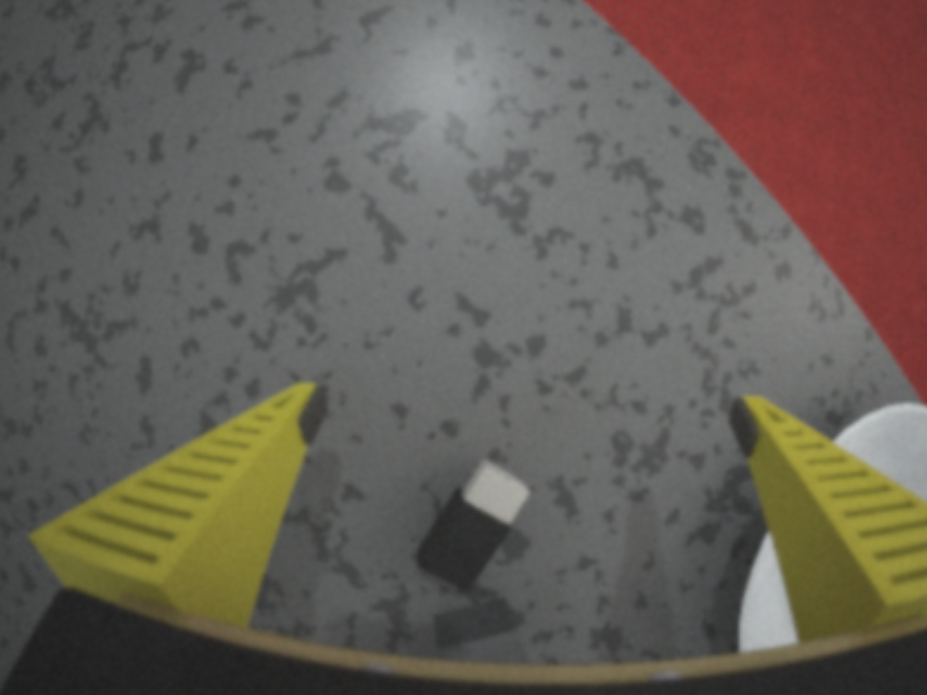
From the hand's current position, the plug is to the left.
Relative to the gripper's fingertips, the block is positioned 1.6 centimetres to the left, 8.3 centimetres down and 1.3 centimetres back.
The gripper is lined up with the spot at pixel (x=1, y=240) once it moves 20.3 centimetres to the left and 3.7 centimetres up.
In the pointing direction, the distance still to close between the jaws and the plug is 0.8 centimetres.
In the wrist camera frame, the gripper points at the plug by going down.
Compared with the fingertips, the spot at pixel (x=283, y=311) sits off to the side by 8.0 centimetres to the left.
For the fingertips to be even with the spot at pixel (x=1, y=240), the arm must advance 3.1 centimetres.
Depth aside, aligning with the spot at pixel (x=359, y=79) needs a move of 6.0 centimetres to the left and 7.0 centimetres up.
